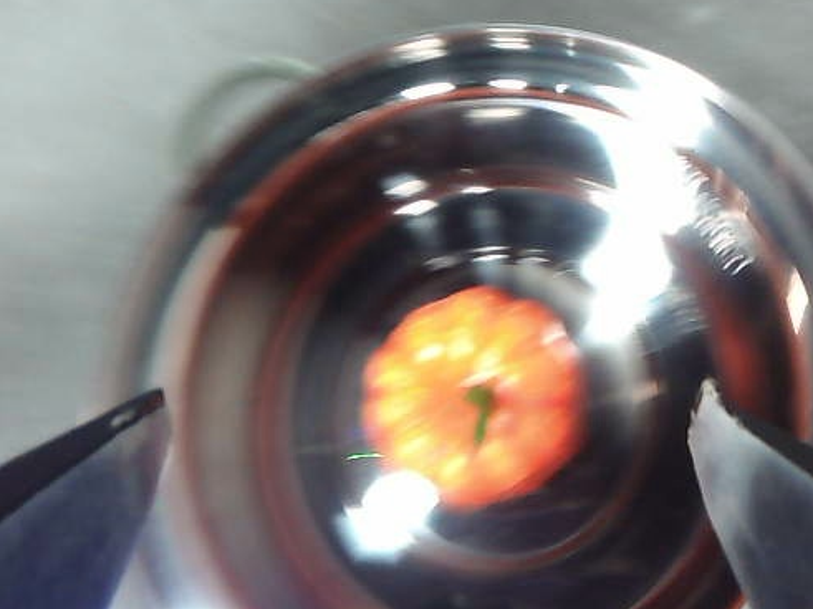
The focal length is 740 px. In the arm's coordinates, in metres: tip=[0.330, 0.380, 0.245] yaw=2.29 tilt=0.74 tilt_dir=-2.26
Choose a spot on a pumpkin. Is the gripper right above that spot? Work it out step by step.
Pumpkin: at (474, 398)
Spot straight below the gripper: (482, 472)
Error right in the image ≈ -0.001 m
Error up in the image ≈ 0.023 m
Image right, in the arm's axes = (cos(yaw), sin(yaw)) = (cos(2.29), sin(2.29)) = (-0.659, 0.752)
Image up, in the arm's axes = (-sin(yaw), cos(yaw)) = (-0.752, -0.659)
Move = error right · image right + error up · image up = -0.001 · (-0.659, 0.752) + 0.023 · (-0.752, -0.659) = (-0.017, -0.016) m
Target = tip + move = (0.330, 0.380) + (-0.017, -0.016) = (0.313, 0.364) m
Length of the move = √((-0.017)² + (-0.016)²) = 0.023 m
Lined up (within 0.02 m)? 0.023 ≥ 0.02, so no
